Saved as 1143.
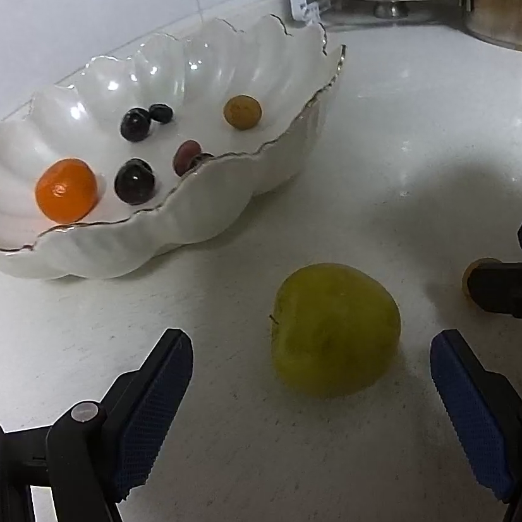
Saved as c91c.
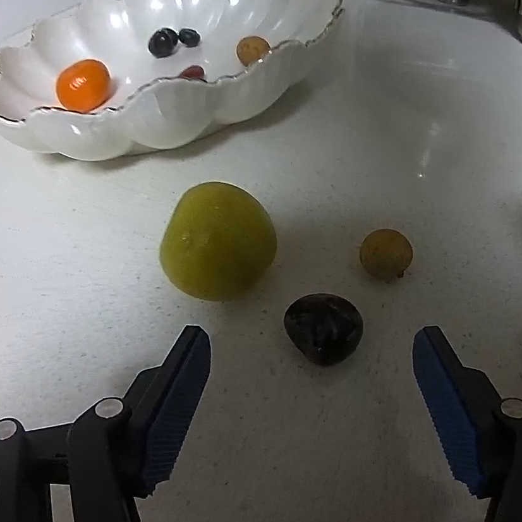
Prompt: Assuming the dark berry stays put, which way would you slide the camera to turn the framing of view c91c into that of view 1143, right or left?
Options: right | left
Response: right

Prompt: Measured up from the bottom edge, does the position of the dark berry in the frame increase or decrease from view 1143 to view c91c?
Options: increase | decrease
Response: decrease

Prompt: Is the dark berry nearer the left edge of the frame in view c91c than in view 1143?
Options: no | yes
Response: no

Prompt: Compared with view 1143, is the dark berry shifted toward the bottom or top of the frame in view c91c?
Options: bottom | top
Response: bottom

